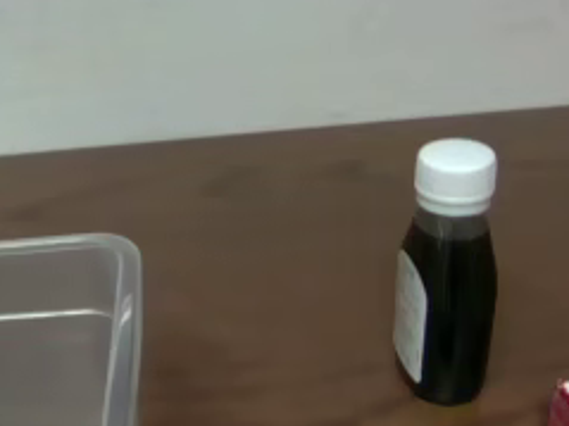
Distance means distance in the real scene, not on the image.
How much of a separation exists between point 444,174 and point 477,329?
7.3cm

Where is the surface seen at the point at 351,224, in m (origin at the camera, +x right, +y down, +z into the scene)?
(0.039, 0.008, 0.493)

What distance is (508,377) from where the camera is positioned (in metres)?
0.368

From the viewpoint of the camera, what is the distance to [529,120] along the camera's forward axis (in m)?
0.620

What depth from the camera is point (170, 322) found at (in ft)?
1.336

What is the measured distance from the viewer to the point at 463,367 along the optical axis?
341 millimetres

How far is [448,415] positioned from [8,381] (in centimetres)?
19.1

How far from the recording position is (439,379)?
0.344 metres

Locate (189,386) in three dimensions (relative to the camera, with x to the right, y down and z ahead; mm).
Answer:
(-46, 83, 364)

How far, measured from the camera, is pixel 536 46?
23.91 inches

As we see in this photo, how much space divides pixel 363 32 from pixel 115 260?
1.165ft

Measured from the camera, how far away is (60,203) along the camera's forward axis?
52.7cm

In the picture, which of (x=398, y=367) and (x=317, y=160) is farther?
(x=317, y=160)

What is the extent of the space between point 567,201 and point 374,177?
0.392 ft

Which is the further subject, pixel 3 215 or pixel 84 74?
pixel 84 74

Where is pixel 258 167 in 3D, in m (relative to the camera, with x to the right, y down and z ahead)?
(-0.021, -0.032, 0.566)

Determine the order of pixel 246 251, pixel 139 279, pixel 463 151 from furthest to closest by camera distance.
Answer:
pixel 246 251
pixel 463 151
pixel 139 279

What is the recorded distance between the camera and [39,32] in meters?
0.547

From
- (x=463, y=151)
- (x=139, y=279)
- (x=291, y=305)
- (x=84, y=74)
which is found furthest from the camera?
(x=84, y=74)

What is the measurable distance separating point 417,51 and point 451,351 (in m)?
0.315

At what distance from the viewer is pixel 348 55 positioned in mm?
590

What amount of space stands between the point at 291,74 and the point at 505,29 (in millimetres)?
157

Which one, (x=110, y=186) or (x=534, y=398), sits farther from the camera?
(x=110, y=186)
